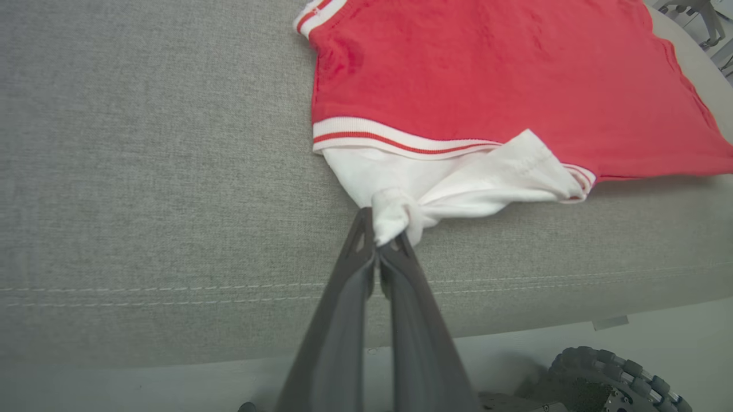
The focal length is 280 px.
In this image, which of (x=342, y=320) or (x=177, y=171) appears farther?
(x=177, y=171)

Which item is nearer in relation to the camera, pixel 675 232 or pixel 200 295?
pixel 200 295

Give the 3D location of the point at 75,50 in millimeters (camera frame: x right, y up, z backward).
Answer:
(-155, 78, -140)

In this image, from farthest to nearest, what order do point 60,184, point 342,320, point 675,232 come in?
point 675,232
point 60,184
point 342,320

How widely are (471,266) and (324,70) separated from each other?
0.15 m

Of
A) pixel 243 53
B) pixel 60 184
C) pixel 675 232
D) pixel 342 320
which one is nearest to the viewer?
pixel 342 320

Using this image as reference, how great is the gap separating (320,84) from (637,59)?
0.35m

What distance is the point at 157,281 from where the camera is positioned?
128mm

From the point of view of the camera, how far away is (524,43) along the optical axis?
232mm

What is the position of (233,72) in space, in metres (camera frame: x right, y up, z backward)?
(-0.075, 0.071, -0.159)

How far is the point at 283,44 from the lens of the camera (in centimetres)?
17.3

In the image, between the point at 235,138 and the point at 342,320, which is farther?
the point at 235,138

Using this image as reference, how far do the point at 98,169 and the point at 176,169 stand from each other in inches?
1.36

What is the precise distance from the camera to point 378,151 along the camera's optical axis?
161 mm

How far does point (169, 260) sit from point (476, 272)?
0.17 m

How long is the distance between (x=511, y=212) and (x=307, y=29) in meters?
0.17

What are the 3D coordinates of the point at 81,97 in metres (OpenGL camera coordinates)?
(-0.144, 0.050, -0.134)

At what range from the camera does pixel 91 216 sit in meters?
0.12

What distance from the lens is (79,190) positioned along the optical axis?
12.5cm

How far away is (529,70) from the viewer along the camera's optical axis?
224 mm

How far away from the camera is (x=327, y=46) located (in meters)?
0.17

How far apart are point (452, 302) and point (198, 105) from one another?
0.605 ft

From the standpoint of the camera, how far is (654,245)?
220 millimetres
